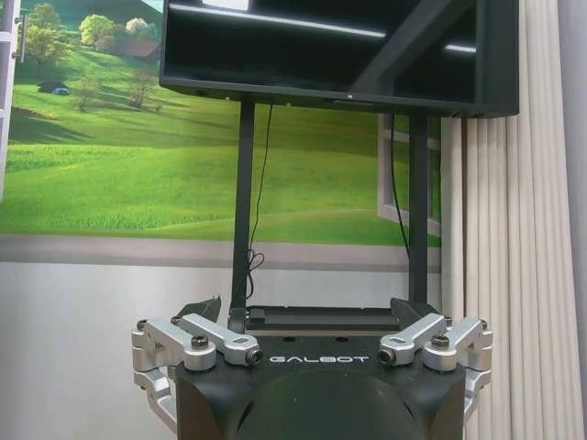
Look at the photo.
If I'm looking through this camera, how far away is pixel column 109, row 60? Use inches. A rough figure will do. 45 in
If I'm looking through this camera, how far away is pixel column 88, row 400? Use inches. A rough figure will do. 41 in
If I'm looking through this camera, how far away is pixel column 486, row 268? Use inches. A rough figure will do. 40 in
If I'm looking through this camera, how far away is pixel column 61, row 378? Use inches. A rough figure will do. 41 in
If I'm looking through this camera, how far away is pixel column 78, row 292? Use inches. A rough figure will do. 42 in
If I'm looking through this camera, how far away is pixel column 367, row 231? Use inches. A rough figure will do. 45 in
